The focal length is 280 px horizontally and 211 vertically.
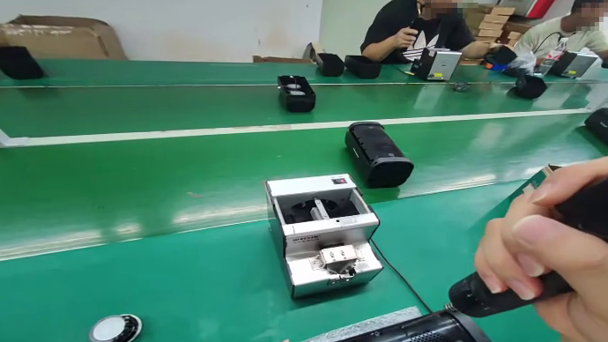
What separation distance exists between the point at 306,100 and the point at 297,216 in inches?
25.87

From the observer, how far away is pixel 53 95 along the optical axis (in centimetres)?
109.4

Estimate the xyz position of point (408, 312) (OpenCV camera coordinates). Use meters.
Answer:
(0.153, 0.274, 0.352)

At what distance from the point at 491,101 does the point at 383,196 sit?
1321 mm

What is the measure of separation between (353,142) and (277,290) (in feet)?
1.583

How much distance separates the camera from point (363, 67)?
4.436 ft

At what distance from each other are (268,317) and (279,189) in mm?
237

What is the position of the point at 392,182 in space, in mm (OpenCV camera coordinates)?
(198, 34, 606)

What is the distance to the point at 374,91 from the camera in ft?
5.029

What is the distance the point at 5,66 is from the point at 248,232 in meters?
1.205

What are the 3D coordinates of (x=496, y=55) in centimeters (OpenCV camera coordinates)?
(85.5, -66.6, 129.7)

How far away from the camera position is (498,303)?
0.145m

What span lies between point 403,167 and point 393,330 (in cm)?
41.5

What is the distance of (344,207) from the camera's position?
1.349 ft

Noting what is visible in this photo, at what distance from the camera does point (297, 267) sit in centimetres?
34.2

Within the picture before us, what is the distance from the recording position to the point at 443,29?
1710 mm

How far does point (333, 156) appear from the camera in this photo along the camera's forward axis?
0.728 m

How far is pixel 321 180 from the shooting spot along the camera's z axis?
15.94 inches
